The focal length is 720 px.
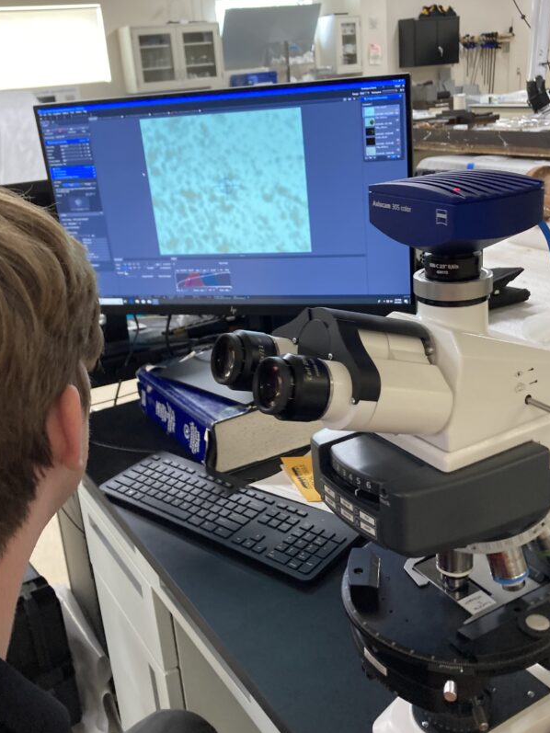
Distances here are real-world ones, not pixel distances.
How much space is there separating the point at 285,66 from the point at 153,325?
17.5 ft

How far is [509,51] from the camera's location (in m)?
7.42

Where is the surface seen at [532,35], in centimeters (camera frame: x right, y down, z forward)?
(87, -112, 241)

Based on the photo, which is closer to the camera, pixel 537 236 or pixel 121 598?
pixel 121 598

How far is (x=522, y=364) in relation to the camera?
54 cm

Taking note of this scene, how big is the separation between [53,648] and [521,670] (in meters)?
1.25

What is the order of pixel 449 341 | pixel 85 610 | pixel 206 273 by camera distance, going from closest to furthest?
pixel 449 341, pixel 206 273, pixel 85 610

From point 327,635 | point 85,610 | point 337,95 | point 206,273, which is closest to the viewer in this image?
point 327,635

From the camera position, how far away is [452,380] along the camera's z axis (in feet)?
1.67

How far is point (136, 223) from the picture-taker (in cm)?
125

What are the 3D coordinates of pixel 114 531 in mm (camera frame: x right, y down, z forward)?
(-244, 250, 1095)

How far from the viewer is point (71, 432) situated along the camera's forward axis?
0.59m

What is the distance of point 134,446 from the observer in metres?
1.22

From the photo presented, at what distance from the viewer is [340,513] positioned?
56cm

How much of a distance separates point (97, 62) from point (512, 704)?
21.5 ft

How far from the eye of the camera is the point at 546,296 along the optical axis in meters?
1.42

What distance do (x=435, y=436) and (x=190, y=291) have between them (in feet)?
2.66

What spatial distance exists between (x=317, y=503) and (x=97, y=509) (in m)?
0.39

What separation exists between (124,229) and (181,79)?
5344 millimetres

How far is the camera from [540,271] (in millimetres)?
1584

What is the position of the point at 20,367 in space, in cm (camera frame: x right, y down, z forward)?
(-18, 0, 50)

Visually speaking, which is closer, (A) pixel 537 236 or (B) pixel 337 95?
(B) pixel 337 95

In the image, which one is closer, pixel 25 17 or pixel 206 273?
pixel 206 273
